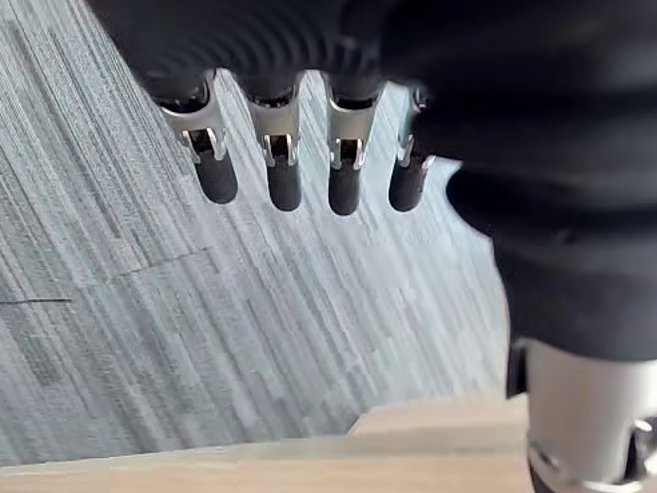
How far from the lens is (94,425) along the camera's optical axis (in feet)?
2.15

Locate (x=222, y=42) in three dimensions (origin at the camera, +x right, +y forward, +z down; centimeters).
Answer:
(-1.8, 7.5, -3.6)

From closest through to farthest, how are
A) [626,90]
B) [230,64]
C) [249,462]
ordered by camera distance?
[626,90]
[230,64]
[249,462]

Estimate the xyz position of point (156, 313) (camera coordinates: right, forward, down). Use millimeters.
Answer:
(-341, 809, 134)

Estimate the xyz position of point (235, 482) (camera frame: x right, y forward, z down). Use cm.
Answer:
(-3.7, 15.9, 9.6)

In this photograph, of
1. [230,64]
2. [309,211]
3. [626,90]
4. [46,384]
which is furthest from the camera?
[309,211]

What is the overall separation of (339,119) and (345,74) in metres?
0.07

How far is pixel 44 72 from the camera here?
2.660ft

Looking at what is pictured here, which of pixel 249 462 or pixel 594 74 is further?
pixel 249 462

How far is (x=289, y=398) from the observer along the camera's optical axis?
0.99 metres

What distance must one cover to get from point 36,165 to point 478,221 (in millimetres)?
877

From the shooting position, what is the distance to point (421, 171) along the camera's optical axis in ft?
0.48

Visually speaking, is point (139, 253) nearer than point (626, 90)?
No

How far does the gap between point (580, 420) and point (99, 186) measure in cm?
90.6

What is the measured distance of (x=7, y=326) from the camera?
24.43 inches

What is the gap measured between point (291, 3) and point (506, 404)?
0.12 m

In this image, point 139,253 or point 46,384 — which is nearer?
point 46,384

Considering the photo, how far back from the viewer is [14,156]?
0.72 meters

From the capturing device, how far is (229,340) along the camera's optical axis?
91.4cm

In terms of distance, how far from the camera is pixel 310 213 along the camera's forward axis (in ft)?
4.33

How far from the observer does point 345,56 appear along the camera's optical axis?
70mm

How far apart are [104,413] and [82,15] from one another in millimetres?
820

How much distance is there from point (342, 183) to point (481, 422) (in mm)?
107
